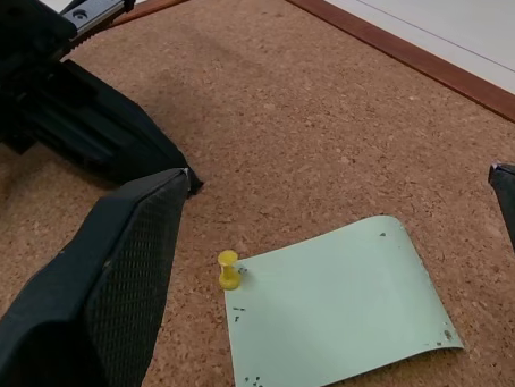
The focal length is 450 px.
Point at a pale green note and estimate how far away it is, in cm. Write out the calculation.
Location: (336, 305)
Endpoints: (229, 336), (429, 278)
Size in pixels = sqrt((429 - 229)^2 + (336 - 278)^2) = 208 px
Real size ≈ 7.0 cm
Distance from the camera = focal length * real size / size in pixels = 450 * 7.0 / 208 = 15.1 cm
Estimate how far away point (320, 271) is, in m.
0.159
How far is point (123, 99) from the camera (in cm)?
18.7
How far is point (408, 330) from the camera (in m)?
0.142
